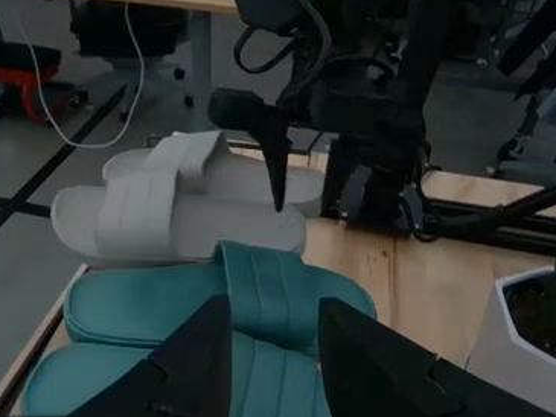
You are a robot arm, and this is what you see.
Question: Does the right half of the photo contain more or less of the light grey slide at (174,219) than the left half?
Answer: less

Question: When packing items in order from the camera's right side to its left side, would the gripper be packed after the light grey slide at (174,219)?
Answer: no

